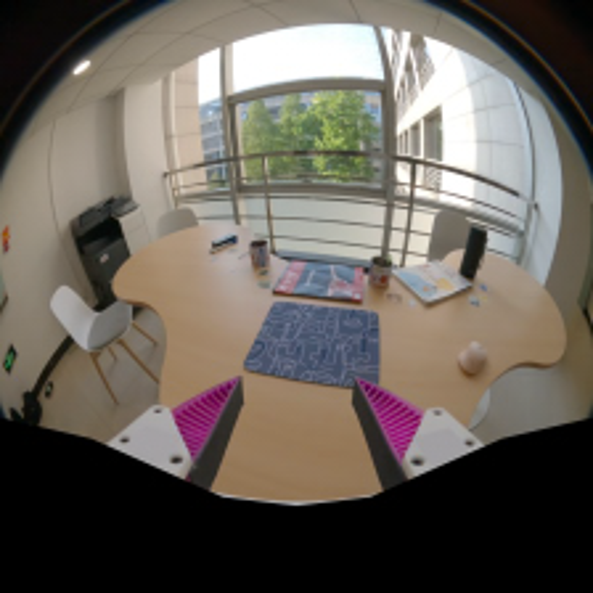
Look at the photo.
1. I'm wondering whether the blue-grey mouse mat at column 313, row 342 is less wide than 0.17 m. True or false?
False
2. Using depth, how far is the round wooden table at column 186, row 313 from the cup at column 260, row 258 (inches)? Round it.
Around 13 in
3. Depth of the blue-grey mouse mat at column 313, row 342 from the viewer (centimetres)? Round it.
Around 55 cm
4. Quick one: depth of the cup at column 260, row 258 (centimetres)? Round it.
Around 85 cm
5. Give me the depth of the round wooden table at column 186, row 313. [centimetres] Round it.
Around 67 cm
